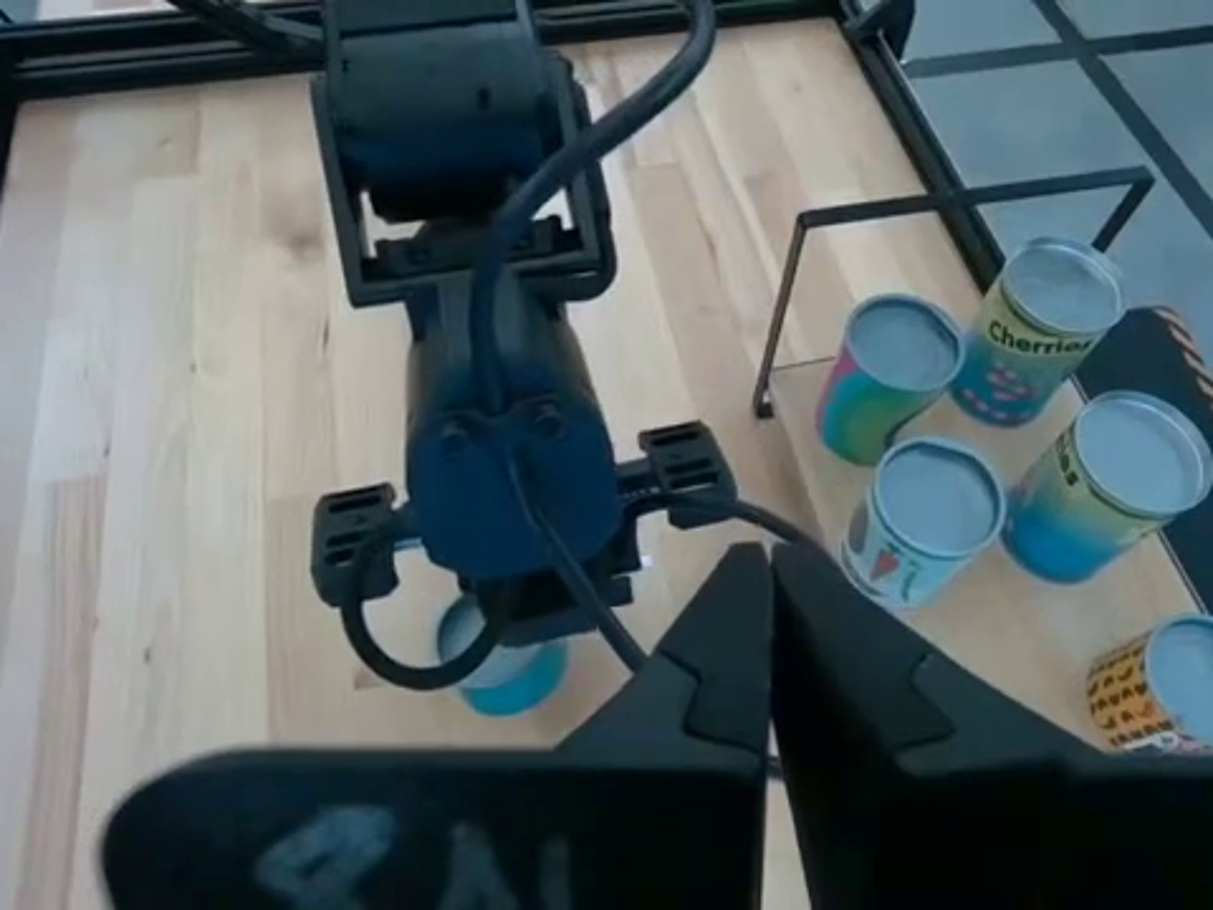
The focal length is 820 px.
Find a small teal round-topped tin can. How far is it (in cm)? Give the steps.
Position in the image: (898, 357)
Opposite edges: (859, 464), (920, 298)
Apparent span = sqrt((920 - 859)^2 + (464 - 298)^2) = 177 px
True span: about 10.2 cm
Depth = focal length * true span / apparent span = 820 * 10.2 / 177 = 47.3 cm
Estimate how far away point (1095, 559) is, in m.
0.436
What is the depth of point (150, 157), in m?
0.650
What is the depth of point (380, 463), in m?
0.530
